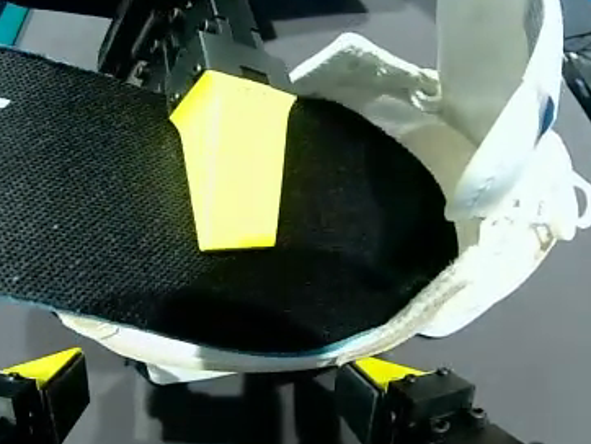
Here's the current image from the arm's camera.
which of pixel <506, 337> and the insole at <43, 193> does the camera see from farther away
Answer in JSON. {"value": "pixel <506, 337>"}
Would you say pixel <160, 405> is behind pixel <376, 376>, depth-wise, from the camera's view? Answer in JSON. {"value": true}
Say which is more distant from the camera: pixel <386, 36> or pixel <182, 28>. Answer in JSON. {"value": "pixel <386, 36>"}
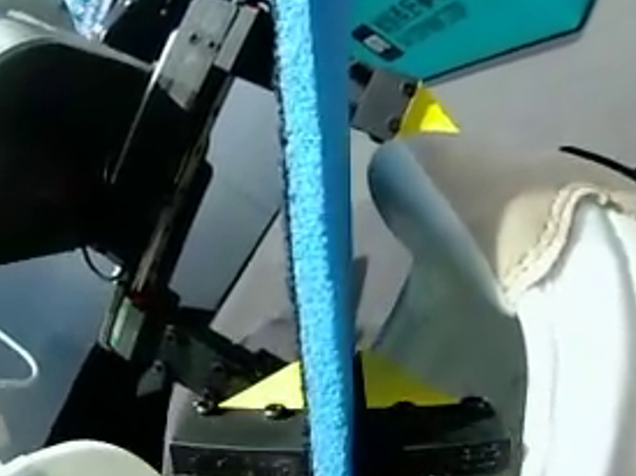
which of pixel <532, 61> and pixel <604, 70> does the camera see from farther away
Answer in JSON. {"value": "pixel <532, 61>"}
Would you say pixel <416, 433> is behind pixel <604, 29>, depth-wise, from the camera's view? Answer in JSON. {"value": false}
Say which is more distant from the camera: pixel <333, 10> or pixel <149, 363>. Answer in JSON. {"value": "pixel <149, 363>"}
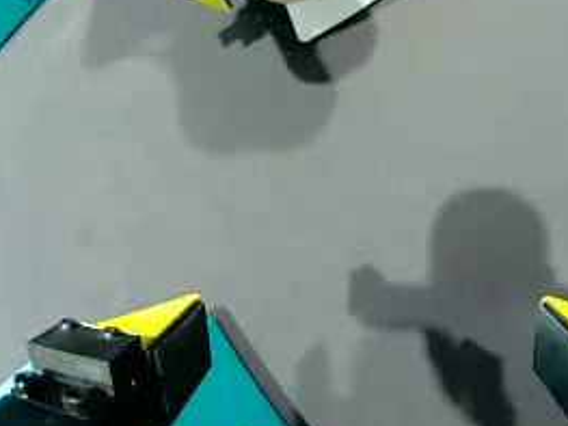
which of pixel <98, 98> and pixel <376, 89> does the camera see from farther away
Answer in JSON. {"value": "pixel <98, 98>"}
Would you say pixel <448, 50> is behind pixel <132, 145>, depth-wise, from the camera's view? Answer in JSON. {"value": false}
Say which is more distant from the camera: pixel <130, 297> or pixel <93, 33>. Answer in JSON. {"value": "pixel <93, 33>"}
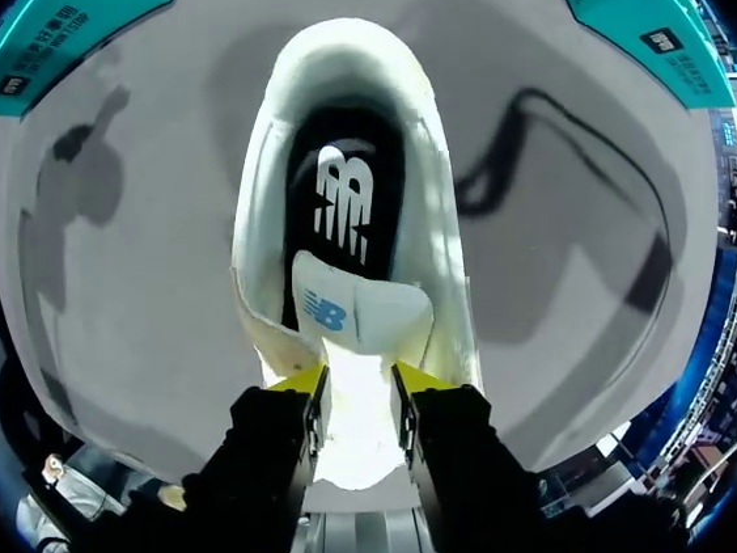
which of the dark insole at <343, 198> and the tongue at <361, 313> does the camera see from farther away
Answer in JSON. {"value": "dark insole"}
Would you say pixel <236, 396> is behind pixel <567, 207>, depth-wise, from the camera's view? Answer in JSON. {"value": true}
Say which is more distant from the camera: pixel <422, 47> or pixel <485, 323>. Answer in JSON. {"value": "pixel <485, 323>"}
